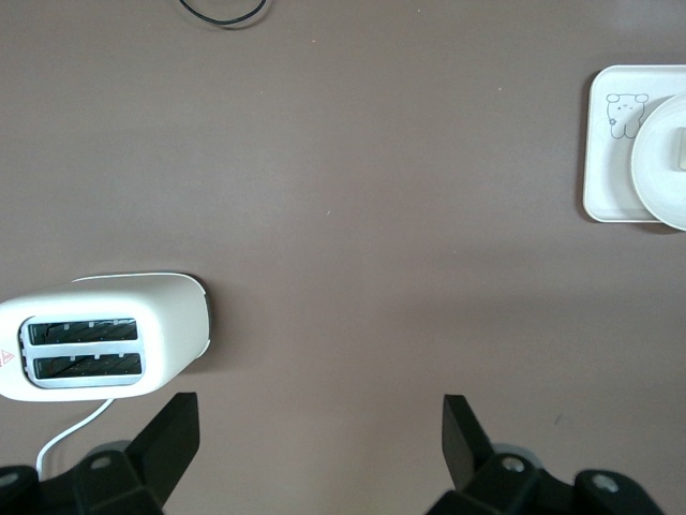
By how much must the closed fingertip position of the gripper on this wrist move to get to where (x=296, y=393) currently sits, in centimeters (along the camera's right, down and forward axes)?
(-6.8, 14.3, 48.5)

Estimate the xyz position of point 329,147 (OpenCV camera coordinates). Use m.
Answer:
(-0.025, -0.168, 0.608)

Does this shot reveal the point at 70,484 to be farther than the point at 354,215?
No

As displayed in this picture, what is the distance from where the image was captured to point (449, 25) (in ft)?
1.932

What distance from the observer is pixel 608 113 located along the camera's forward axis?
0.598 m

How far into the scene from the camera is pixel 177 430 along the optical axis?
0.132 meters

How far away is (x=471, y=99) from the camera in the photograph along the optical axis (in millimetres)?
600

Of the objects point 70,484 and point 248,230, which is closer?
point 70,484

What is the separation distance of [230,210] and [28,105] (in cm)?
33.2

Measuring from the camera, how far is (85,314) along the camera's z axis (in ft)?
1.574

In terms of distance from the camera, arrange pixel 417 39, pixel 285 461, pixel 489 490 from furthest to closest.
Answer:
pixel 285 461, pixel 417 39, pixel 489 490

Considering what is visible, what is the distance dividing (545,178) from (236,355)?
1.763 feet

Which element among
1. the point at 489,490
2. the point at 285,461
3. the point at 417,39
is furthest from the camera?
the point at 285,461

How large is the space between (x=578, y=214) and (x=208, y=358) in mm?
603

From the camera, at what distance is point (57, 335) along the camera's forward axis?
1.667 ft

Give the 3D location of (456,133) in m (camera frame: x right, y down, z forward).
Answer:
(0.160, -0.188, 0.605)

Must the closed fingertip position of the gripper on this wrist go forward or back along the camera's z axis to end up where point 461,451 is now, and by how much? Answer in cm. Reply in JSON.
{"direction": "back", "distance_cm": 3.9}

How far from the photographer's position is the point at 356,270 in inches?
24.72

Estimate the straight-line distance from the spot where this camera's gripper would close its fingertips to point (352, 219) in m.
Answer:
0.472

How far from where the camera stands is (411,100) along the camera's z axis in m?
0.600

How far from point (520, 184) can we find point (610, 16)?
263mm

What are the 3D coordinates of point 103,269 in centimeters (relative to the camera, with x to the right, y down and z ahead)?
(-37.0, 1.2, 62.9)

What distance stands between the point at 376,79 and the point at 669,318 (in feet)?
1.878

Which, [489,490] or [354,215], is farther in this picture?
[354,215]

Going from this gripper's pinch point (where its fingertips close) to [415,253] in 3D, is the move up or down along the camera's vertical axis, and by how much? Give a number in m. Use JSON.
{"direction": "up", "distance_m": 0.075}

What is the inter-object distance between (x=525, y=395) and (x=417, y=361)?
18.0cm

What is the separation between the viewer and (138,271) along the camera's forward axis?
629 mm
